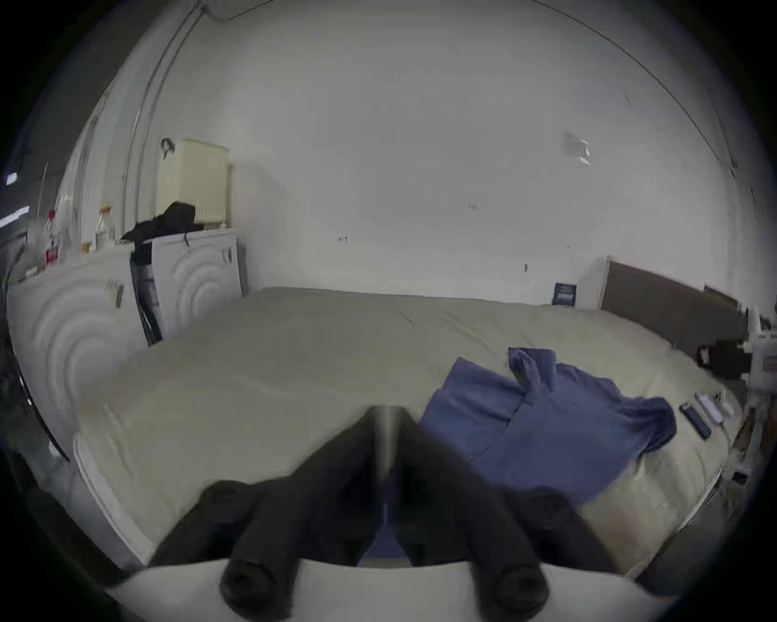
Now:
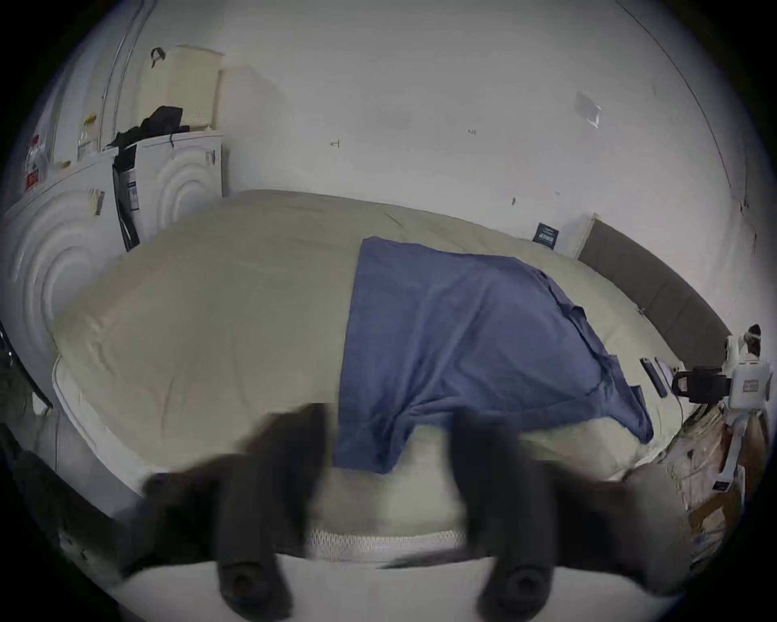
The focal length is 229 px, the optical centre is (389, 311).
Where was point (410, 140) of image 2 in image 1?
[414, 227]
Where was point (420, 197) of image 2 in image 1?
[432, 283]
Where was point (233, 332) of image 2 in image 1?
[237, 462]
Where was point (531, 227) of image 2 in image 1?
[548, 291]
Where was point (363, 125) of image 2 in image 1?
[367, 217]
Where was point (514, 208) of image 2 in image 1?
[527, 276]
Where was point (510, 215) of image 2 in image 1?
[525, 285]
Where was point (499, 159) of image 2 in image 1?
[503, 228]
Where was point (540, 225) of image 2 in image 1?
[557, 285]
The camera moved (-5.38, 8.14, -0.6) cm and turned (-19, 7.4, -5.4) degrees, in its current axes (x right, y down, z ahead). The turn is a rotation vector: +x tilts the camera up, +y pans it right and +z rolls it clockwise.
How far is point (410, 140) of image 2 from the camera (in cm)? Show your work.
In image 1: (414, 227)
Lens distortion: too large to triangulate
Depth by eye ≈ 89.9 cm
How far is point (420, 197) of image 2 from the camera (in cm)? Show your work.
In image 1: (432, 283)
Lens distortion: too large to triangulate
Depth by eye ≈ 107.8 cm
